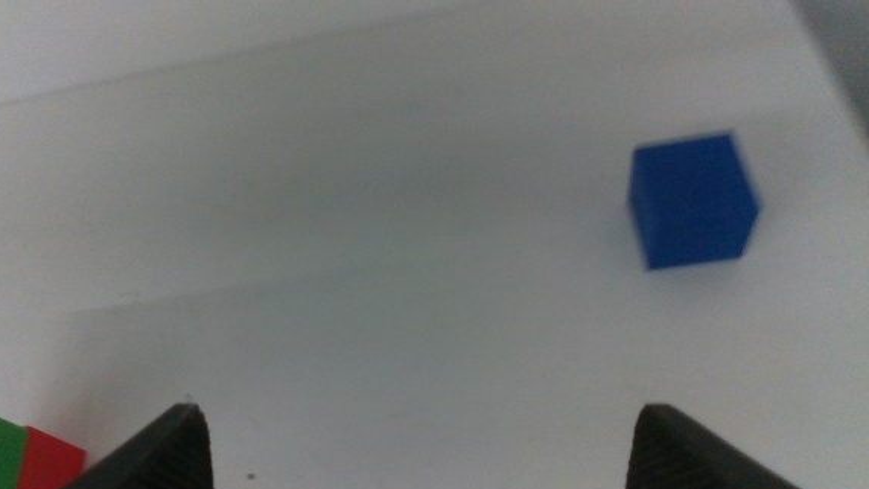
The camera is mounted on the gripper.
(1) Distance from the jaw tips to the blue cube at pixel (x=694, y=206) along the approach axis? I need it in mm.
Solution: The axial distance from the jaws to the blue cube at pixel (x=694, y=206) is 232 mm.
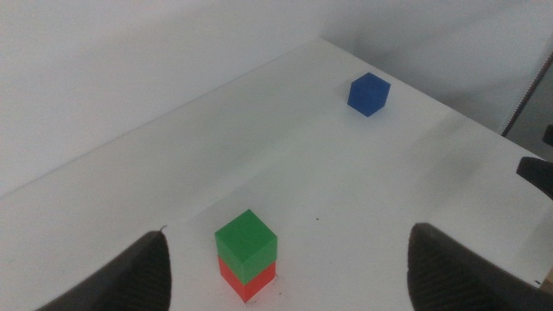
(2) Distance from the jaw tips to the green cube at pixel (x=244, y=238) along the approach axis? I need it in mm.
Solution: The axial distance from the jaws to the green cube at pixel (x=244, y=238) is 274 mm.
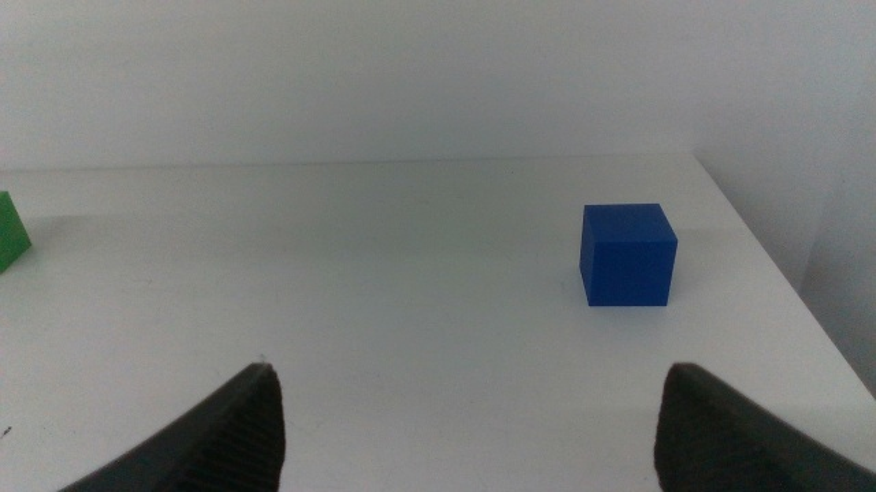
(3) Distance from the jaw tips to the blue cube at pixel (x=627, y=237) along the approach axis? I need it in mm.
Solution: The axial distance from the jaws to the blue cube at pixel (x=627, y=237) is 268 mm.
